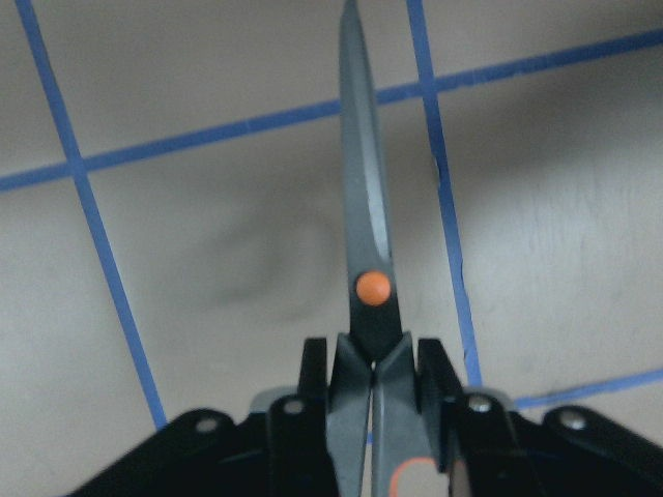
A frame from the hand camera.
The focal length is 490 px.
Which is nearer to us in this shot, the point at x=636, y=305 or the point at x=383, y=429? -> The point at x=383, y=429
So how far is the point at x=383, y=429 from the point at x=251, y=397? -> 9.0 in
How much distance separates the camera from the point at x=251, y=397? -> 13.8 in
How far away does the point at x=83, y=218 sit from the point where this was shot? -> 12.5 in
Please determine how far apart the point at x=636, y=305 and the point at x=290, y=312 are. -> 9.8 in
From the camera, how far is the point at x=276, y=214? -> 12.8 in
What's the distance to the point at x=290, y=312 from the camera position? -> 13.3 in
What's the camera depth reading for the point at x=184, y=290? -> 13.1 in
